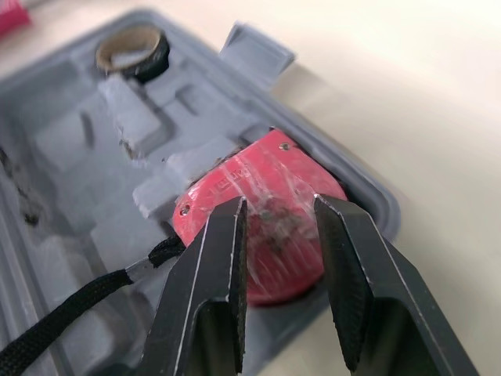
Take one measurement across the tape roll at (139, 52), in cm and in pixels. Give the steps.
Real size: about 4.0 cm
Edge pixels: (103, 71), (166, 39)
Apparent size = sqrt((166 - 103)^2 + (71 - 39)^2) = 71 px
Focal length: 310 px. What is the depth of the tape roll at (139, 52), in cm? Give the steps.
Depth = focal length * real size / apparent size = 310 * 4.0 / 71 = 17.5 cm
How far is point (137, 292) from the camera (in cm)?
10.9
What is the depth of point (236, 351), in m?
0.06
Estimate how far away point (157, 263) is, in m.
0.11
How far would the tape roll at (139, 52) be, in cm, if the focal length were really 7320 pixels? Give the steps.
Depth = focal length * real size / apparent size = 7320 * 4.0 / 71 = 412.4 cm
